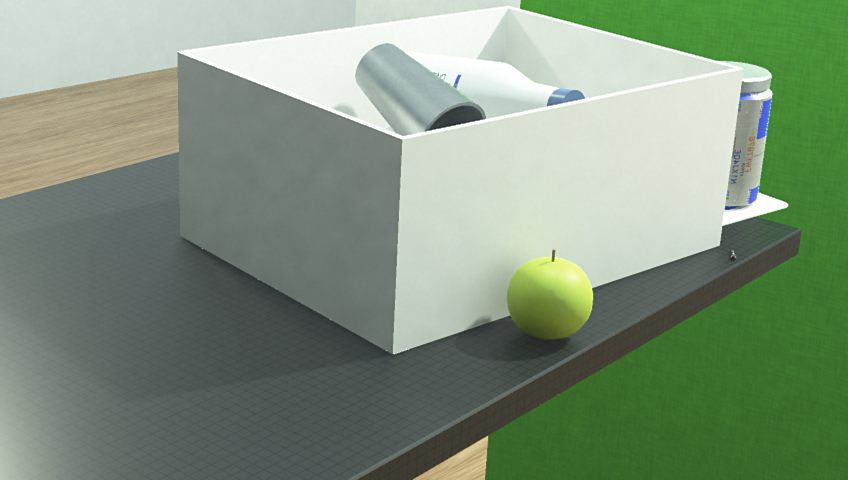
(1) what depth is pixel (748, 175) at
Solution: Looks like 4.5 feet.
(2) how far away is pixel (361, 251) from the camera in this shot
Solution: It's roughly 3.4 feet from the lens.
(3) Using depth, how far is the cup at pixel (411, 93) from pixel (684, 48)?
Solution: Close to 2.4 feet.
